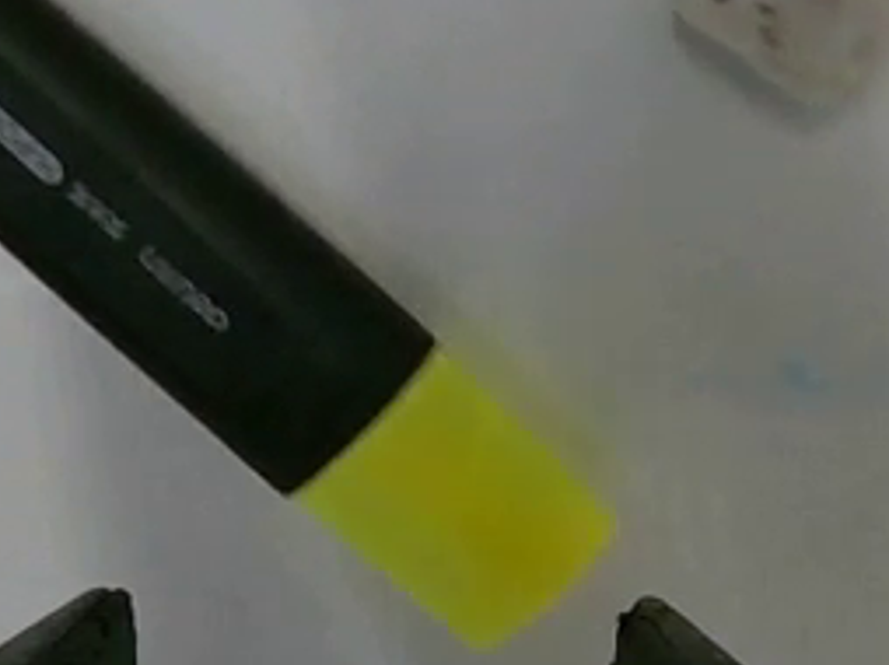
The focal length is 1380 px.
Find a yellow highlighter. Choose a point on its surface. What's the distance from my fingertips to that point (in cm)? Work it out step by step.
Where the fingertips would meet: pixel (369, 625), depth ≈ 14.9 cm
Yellow highlighter: pixel (148, 285), depth ≈ 15.3 cm
Forward = object depth − fingertip depth = 15.3 − 14.9 = 0.4 cm
Right of the fingertips ≈ -2.5 cm
Down from the fingertips ≈ -3.7 cm
Distance = √(forward² + right² + down²) = √(0.4² + (-2.5)² + (-3.7)²) = 4.5 cm
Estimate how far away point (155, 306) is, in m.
0.154
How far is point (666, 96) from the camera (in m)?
0.153
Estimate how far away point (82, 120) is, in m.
0.148
